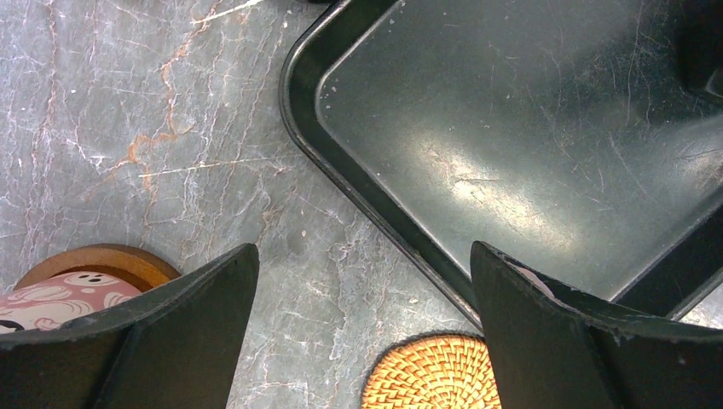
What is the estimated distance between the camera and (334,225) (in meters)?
0.210

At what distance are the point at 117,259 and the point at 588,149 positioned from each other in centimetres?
26.9

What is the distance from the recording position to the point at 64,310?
0.509 ft

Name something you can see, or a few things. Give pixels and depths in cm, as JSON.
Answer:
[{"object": "patterned coaster", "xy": [435, 375], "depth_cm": 21.5}, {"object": "table", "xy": [170, 128], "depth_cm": 20.3}, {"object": "brown coaster", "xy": [111, 260], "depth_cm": 19.9}, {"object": "pink cup", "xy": [51, 302], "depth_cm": 15.7}]

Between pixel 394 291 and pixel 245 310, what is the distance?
0.101m

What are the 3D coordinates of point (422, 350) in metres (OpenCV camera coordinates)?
(0.032, 0.085, 0.215)

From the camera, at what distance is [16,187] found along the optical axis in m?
0.205

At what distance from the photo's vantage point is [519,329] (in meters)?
0.101

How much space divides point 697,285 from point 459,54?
17.8 cm

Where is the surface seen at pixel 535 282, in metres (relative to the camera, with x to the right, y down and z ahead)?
(0.045, 0.021, 0.099)

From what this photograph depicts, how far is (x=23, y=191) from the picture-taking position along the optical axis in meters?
0.206

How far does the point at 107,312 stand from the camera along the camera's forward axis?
0.083 metres

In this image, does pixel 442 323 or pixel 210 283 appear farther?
pixel 442 323

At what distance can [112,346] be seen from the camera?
0.213ft

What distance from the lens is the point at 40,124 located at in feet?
0.663

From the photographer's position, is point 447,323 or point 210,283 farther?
point 447,323
